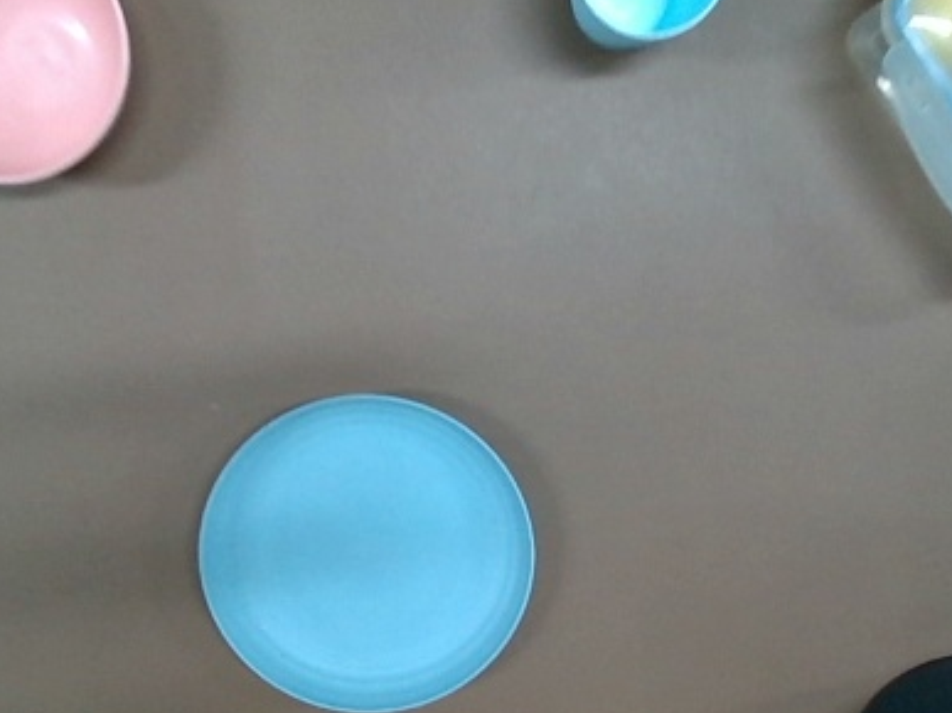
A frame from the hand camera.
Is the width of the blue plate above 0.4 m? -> No
